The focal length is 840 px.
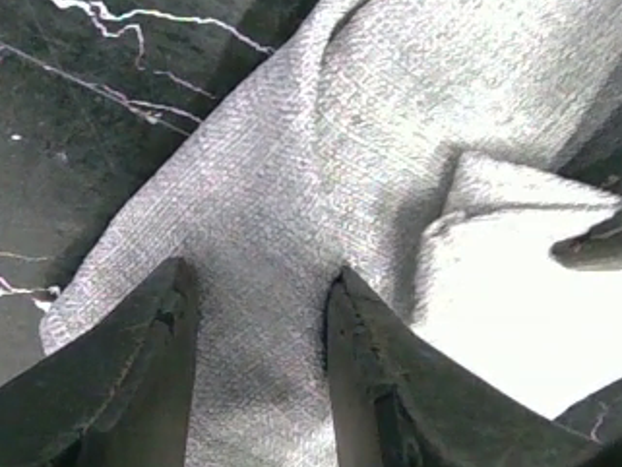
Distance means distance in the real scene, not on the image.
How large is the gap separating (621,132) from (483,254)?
3.2 centimetres

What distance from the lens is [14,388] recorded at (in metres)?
0.088

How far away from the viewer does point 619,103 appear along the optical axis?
0.144 m

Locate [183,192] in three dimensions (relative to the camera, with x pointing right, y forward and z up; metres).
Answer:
(-0.022, 0.142, 0.007)

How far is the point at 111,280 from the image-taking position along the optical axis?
0.148 m

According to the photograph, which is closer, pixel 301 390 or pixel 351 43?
pixel 351 43

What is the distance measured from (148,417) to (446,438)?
3.6 cm

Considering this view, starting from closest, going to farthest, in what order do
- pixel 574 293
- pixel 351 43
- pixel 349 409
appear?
pixel 349 409, pixel 351 43, pixel 574 293

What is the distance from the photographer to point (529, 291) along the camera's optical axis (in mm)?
151

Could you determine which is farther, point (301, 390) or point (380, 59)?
point (301, 390)

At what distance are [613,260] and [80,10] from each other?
94mm

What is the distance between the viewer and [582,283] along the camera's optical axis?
0.500 feet

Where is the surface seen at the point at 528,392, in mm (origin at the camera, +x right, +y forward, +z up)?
(42, 167, -31)

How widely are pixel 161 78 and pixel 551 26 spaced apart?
0.064 meters

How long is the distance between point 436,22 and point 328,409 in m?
0.074

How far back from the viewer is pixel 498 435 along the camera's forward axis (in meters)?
0.076

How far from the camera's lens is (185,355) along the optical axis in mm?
128

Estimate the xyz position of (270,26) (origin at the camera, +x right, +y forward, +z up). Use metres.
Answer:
(-0.007, 0.135, 0.034)

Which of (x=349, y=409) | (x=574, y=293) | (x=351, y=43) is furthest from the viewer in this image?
(x=574, y=293)

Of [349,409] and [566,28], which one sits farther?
[566,28]

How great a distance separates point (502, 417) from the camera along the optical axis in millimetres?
82

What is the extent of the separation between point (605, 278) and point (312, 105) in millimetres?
63

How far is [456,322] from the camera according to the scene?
0.152 meters
